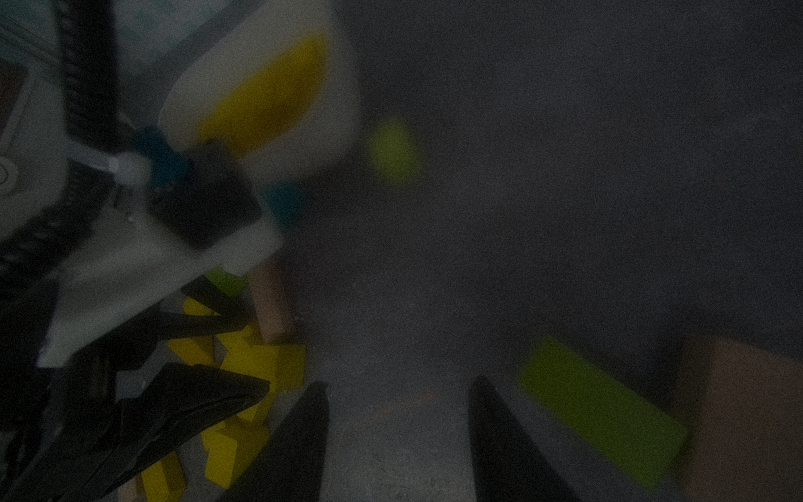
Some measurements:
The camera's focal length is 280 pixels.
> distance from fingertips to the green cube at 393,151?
My estimate: 16.0 cm.
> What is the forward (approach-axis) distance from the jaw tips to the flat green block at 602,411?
The flat green block at 602,411 is 1.8 cm ahead.
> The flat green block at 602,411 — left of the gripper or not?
No
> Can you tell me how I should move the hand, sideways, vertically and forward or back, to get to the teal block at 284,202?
Shift 10.7 cm to the left, 0.1 cm up and 19.1 cm forward.
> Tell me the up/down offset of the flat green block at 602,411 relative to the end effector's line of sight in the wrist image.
About 3.0 cm down.
